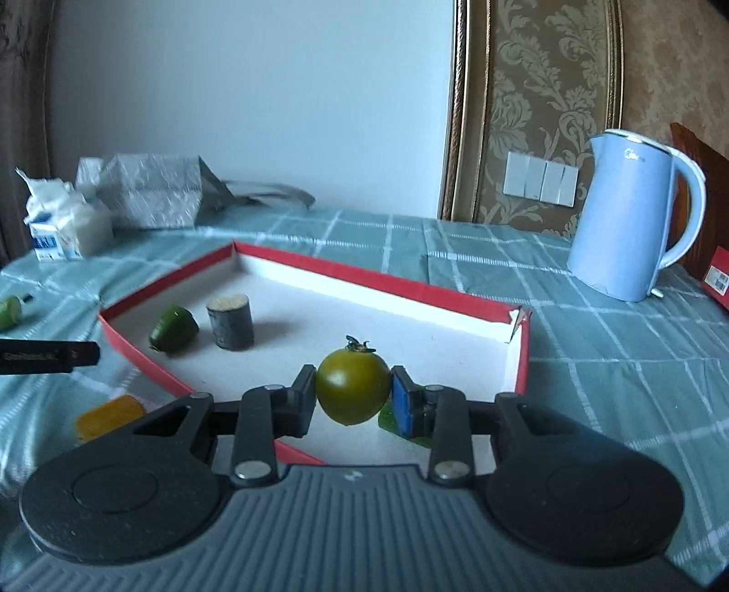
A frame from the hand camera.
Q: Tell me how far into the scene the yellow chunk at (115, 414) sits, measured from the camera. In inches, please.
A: 6.4
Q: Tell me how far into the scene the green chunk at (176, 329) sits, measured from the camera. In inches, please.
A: 9.5
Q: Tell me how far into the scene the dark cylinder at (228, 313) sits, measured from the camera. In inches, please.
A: 9.7
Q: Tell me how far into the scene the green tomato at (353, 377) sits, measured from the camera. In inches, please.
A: 4.9
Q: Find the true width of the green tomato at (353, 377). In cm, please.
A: 3.1
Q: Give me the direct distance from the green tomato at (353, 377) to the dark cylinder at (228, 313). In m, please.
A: 0.155
